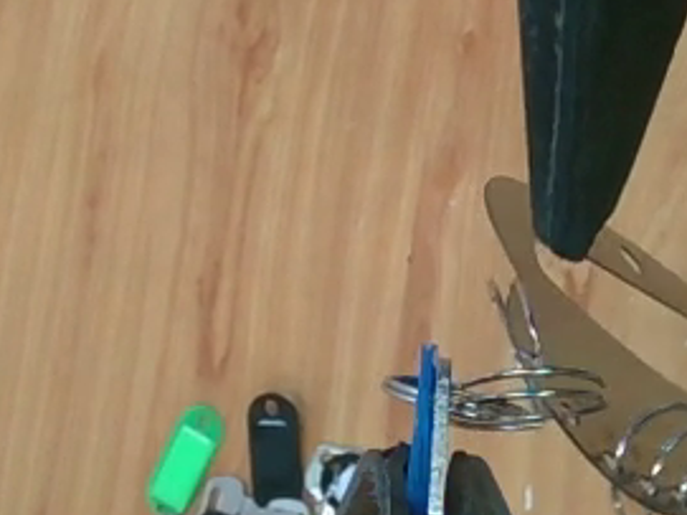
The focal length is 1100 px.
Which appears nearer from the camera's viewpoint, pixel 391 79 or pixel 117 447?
pixel 391 79

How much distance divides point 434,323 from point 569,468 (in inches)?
3.00

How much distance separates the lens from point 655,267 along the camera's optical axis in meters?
0.367

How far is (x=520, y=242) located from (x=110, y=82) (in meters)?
0.235

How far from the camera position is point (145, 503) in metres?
0.466

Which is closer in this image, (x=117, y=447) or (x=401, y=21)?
(x=401, y=21)

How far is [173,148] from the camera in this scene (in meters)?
0.499

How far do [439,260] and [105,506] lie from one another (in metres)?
0.186

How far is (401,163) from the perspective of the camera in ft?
1.431

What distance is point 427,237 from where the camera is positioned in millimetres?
423

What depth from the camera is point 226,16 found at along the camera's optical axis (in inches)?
19.64

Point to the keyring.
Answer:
(536, 397)

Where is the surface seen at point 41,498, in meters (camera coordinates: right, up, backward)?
(-0.134, -0.109, -0.498)

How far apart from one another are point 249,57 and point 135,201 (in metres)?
0.083

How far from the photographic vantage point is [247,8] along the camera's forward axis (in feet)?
1.620

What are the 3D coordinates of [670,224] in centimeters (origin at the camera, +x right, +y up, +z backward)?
(11.4, 1.1, -37.4)

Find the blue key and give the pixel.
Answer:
(427,424)

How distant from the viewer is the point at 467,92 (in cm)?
42.7
